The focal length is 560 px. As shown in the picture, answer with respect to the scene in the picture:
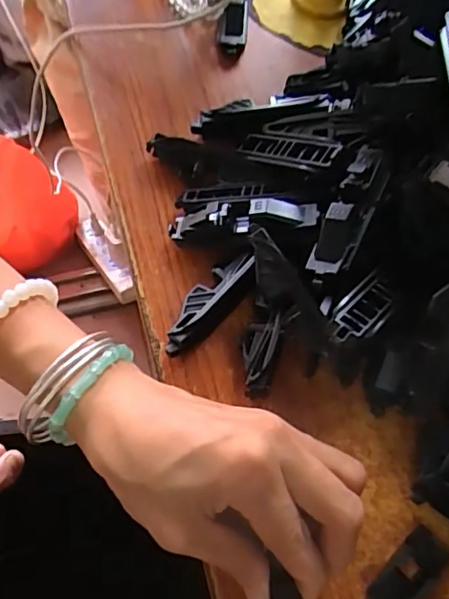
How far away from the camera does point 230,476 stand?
20.1cm

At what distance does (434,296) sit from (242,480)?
0.446ft

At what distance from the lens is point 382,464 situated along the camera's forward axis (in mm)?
270

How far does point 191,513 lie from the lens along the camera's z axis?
20.8 centimetres

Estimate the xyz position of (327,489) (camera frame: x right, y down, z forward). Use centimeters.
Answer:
(4.0, 7.5, 21.6)

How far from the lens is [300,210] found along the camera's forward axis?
0.962ft

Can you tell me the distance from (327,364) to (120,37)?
24.6 centimetres

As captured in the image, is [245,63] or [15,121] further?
[15,121]

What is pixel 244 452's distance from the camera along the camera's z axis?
201mm

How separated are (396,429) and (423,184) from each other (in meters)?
0.12

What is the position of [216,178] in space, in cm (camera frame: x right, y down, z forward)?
(-0.5, -6.7, 32.3)

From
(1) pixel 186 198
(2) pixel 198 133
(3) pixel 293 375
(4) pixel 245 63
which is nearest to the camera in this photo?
(3) pixel 293 375

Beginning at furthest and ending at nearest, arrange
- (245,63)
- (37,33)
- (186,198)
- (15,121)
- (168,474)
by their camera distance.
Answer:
(15,121) > (37,33) > (245,63) > (186,198) > (168,474)

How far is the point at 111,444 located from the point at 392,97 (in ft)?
0.69

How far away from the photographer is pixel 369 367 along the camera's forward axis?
281 millimetres

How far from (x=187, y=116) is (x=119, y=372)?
19.0cm

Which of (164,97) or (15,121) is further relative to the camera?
(15,121)

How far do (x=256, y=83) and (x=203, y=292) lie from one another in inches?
6.72

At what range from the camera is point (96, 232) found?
955mm

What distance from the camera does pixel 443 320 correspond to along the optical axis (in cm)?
26.9

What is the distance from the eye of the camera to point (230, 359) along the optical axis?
28.4 cm

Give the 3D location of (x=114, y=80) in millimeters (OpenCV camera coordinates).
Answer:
(-69, -134, 357)
